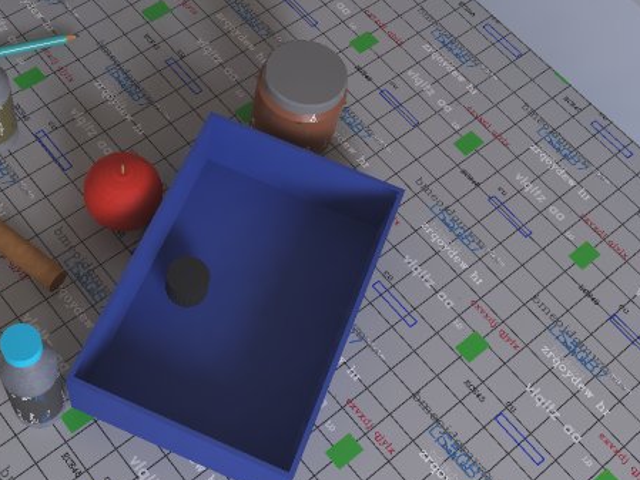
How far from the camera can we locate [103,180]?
773 millimetres

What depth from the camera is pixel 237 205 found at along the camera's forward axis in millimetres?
862

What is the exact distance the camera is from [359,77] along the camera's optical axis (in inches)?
38.38

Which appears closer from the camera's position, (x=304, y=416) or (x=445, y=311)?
(x=304, y=416)

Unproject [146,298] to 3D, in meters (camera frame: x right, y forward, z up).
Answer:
(-0.164, 0.794, -0.055)

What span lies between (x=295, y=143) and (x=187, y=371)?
256mm

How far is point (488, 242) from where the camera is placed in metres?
0.902

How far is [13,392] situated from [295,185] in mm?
359

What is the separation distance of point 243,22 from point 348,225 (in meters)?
0.282

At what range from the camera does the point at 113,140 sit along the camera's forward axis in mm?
874

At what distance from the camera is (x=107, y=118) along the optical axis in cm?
88.5

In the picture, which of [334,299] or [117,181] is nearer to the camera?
[117,181]

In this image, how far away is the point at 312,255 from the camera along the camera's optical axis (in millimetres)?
851

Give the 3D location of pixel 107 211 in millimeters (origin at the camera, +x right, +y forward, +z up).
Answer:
(-196, 775, 27)

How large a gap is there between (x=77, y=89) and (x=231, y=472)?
0.443 metres

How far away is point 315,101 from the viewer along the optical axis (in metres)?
0.823
